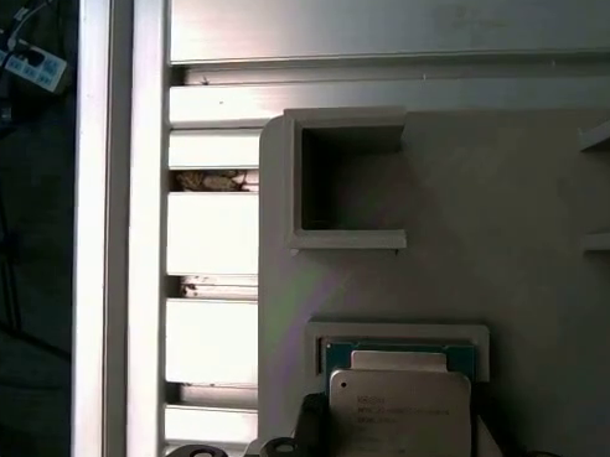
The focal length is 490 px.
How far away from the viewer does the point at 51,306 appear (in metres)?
1.049

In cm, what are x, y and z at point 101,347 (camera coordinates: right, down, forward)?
(-7.7, 4.5, 18.2)

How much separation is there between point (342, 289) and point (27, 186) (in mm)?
1088

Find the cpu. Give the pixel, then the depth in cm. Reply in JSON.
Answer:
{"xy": [398, 430], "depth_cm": 14.4}

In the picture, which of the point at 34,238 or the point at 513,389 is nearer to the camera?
the point at 513,389

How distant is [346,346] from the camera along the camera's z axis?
15.7 cm

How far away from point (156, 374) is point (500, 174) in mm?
142

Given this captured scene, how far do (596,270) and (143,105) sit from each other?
0.556ft

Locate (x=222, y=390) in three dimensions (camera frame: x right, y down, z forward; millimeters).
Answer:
(-31, 61, 182)

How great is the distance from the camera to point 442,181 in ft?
0.549

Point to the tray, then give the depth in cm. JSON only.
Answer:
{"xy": [547, 300], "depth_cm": 16.2}

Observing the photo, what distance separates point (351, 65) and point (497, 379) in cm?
12.0

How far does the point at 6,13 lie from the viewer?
106.7cm

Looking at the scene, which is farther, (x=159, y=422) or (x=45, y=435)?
(x=45, y=435)

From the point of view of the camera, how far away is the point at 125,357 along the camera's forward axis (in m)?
0.184

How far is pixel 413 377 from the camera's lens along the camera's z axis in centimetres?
14.6

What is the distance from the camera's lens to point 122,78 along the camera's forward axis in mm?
187

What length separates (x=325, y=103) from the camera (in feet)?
0.589

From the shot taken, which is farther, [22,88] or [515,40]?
[22,88]
